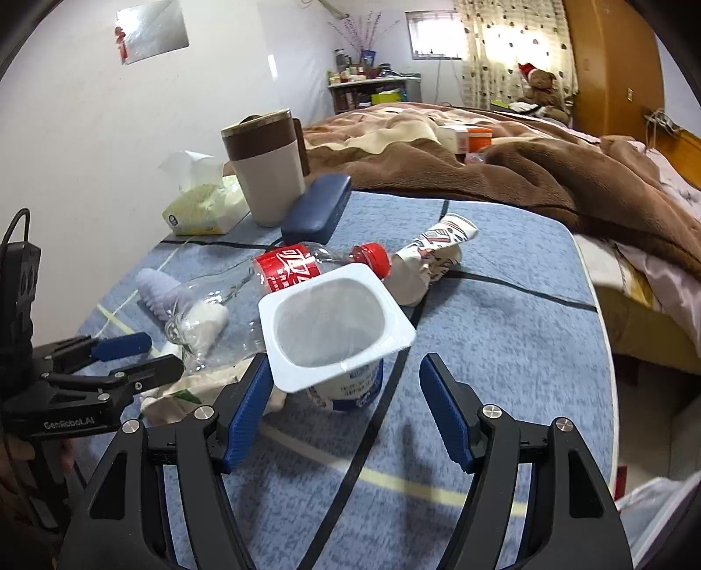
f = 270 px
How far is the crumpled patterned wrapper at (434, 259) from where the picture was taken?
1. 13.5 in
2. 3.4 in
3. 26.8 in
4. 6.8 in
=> 4. 6.8 in
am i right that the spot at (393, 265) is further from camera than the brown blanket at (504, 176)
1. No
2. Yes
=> 1. No
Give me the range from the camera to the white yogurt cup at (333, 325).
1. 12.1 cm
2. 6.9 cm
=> 1. 12.1 cm
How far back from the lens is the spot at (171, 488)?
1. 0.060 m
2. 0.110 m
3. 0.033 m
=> 2. 0.110 m
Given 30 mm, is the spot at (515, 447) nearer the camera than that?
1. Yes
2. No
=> 2. No
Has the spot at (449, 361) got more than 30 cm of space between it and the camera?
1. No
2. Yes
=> 1. No
